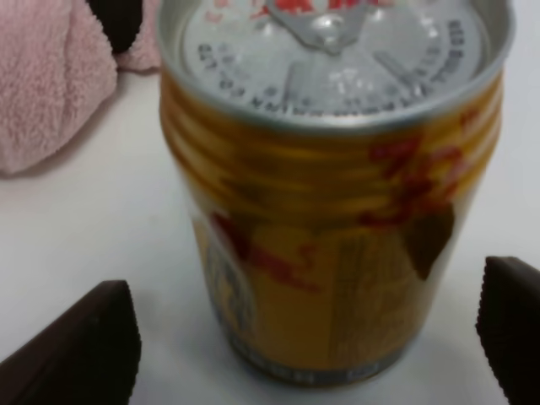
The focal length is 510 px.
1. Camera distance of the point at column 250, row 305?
approx. 10.5 cm
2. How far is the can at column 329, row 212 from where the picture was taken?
approx. 7.6 cm
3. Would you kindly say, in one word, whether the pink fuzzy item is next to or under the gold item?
Next
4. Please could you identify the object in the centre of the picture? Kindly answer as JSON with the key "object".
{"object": "drink can"}
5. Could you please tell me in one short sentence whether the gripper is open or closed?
The gripper is open.
